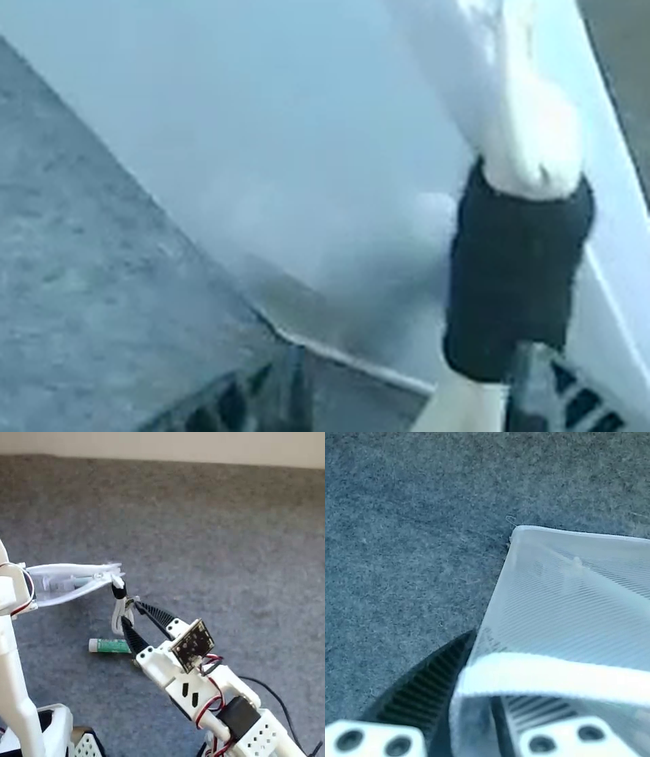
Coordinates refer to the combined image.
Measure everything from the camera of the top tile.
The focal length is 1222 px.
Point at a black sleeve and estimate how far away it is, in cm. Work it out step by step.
Location: (512, 273)
Endpoints: (449, 266), (572, 289)
Span in pixels = √((572 - 449)² + (289 - 266)²) = 125 px
Real span ≈ 1.5 cm
Depth = focal length × real span / span in pixels = 1222 × 1.5 / 125 = 14.7 cm
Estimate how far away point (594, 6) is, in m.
0.516
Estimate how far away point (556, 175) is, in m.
0.140
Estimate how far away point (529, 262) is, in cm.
14.4
